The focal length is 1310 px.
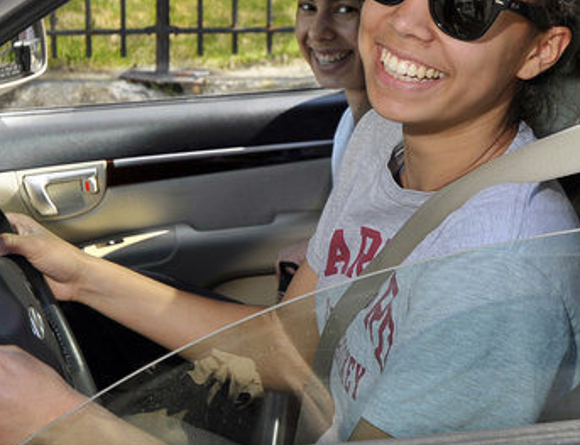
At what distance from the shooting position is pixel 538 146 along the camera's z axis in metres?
1.58

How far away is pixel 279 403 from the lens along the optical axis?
4.22ft

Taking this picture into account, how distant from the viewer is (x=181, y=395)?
1302mm

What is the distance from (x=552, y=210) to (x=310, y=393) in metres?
0.44

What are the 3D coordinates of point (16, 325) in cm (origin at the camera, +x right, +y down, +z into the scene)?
(-35, 13, 168)

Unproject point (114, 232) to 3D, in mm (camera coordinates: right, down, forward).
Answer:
(-429, 25, 3188)

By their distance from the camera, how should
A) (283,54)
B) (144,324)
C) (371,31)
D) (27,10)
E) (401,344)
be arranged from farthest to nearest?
(283,54), (144,324), (371,31), (401,344), (27,10)

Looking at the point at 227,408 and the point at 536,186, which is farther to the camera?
the point at 536,186

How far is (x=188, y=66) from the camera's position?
6298 mm

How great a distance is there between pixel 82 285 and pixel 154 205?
0.98 metres

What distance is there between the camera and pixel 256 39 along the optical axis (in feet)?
22.2

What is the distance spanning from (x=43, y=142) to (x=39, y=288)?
4.24 feet

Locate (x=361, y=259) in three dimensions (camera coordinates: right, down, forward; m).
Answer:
(0.10, 0.05, 1.89)

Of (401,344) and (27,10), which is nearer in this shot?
(27,10)

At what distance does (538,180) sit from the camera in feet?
5.15

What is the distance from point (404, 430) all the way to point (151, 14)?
6079mm

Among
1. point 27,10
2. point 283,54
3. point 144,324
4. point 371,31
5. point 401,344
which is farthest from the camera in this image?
point 283,54

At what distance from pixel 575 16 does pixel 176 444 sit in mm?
799

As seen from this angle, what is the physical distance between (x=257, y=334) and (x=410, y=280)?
0.53 ft

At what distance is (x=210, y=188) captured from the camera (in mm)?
3226

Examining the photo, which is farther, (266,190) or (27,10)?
(266,190)

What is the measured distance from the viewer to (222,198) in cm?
322

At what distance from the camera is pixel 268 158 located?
10.6ft
